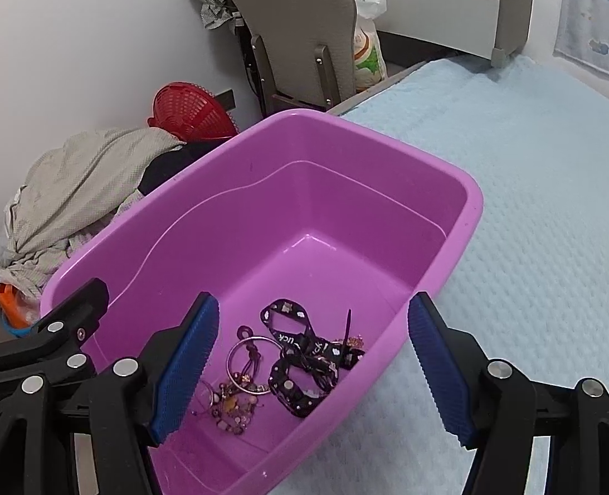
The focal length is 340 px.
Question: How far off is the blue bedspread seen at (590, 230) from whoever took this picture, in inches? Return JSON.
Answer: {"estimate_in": 17.0}

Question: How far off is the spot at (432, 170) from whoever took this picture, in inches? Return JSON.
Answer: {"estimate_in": 11.7}

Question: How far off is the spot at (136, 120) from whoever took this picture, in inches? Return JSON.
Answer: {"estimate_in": 43.6}

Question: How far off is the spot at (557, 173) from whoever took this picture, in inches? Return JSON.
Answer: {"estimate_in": 20.6}

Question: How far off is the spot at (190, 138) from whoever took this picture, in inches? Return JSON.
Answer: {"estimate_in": 40.1}

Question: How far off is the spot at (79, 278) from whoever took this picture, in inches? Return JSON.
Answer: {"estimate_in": 10.5}

